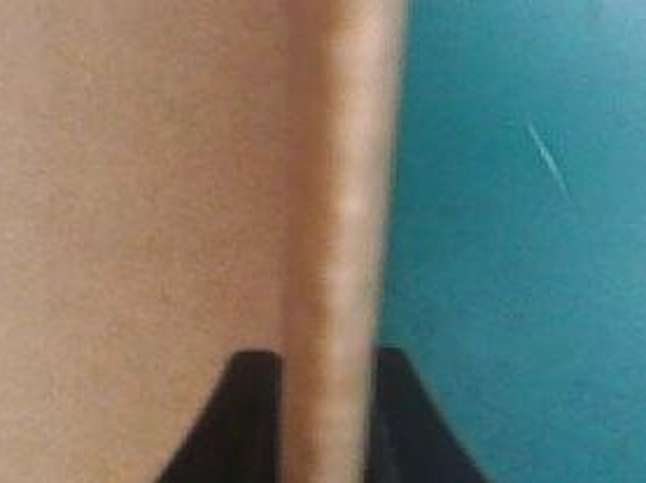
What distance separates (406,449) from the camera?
0.323 ft

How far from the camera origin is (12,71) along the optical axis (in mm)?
172

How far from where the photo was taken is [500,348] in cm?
18.3

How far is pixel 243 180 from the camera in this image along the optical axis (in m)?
0.17

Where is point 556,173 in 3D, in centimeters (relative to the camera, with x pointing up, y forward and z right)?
(1.0, 17.2, 3.5)

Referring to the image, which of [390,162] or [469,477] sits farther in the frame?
[390,162]

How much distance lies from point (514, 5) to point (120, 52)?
0.06 meters

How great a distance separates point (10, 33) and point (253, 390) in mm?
86

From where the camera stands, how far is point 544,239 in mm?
176

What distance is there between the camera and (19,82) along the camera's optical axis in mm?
173

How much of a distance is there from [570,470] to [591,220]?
1.65 inches

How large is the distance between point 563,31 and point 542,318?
0.04 m

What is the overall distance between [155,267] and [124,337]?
0.044 feet

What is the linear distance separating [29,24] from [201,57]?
0.087 ft

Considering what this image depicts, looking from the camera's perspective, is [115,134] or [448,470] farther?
[115,134]

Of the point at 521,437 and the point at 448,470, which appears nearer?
the point at 448,470

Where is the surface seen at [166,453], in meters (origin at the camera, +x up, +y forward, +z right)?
(-0.035, 0.193, -0.026)

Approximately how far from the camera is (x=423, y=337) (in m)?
0.18

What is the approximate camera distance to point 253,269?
0.588ft

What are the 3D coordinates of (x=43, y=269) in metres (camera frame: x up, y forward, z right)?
(-0.004, 0.184, -0.044)

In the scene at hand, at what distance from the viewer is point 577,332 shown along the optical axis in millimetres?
180
